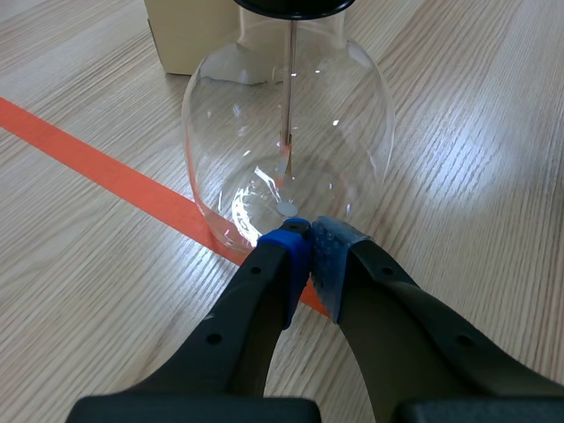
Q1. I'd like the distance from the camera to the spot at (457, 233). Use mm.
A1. 189 mm

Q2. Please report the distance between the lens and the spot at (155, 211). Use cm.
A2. 19.8 cm

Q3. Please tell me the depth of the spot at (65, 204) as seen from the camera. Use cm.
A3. 20.1 cm

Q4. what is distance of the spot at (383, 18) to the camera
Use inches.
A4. 12.3 in

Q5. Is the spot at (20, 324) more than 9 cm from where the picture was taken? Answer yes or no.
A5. Yes

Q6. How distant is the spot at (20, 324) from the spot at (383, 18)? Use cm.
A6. 34.4 cm

